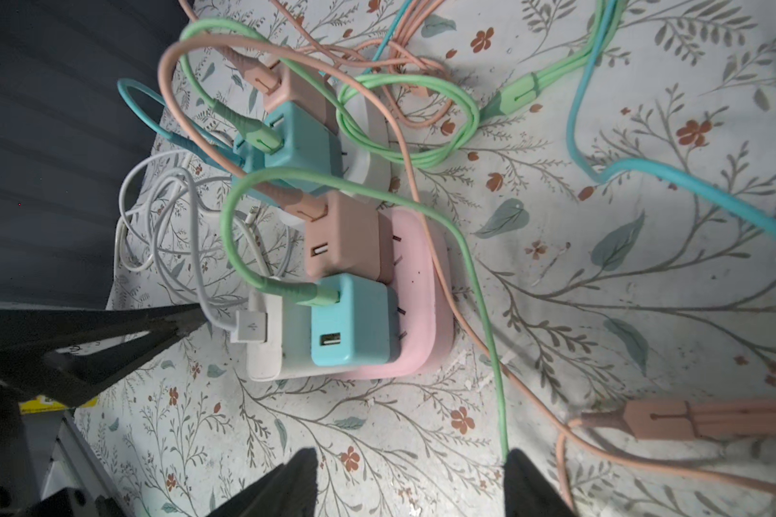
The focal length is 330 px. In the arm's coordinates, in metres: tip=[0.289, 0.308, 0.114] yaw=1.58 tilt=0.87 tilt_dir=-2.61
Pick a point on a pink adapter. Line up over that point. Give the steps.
Pink adapter: pixel (425, 314)
Where the gripper would land: (499, 421)
Error right in the picture ~ -0.030 m
Error up in the picture ~ 0.054 m
Picture right, in the arm's axes = (cos(yaw), sin(yaw)) = (cos(1.58), sin(1.58)) = (-0.009, 1.000)
Picture up, in the arm's axes = (-sin(yaw), cos(yaw)) = (-1.000, -0.009)
Move = error right * picture right + error up * picture up = -0.030 * (-0.009, 1.000) + 0.054 * (-1.000, -0.009) = (-0.054, -0.030) m
Target = tip + move = (0.289, 0.308) + (-0.054, -0.030) = (0.235, 0.278) m
Distance to move = sqrt((-0.054)**2 + (-0.030)**2) = 0.062 m
Lined up already (within 0.02 m)? 0.062 >= 0.02, so no
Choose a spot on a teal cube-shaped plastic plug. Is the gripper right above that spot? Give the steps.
Teal cube-shaped plastic plug: pixel (354, 326)
Where the gripper would land: (499, 421)
Error right in the picture ~ -0.044 m
Error up in the picture ~ 0.044 m
Picture right, in the arm's axes = (cos(yaw), sin(yaw)) = (cos(1.58), sin(1.58)) = (-0.009, 1.000)
Picture up, in the arm's axes = (-sin(yaw), cos(yaw)) = (-1.000, -0.009)
Move = error right * picture right + error up * picture up = -0.044 * (-0.009, 1.000) + 0.044 * (-1.000, -0.009) = (-0.044, -0.044) m
Target = tip + move = (0.289, 0.308) + (-0.044, -0.044) = (0.245, 0.264) m
Distance to move = sqrt((-0.044)**2 + (-0.044)**2) = 0.062 m
Lined up (within 0.02 m)? 0.062 >= 0.02, so no
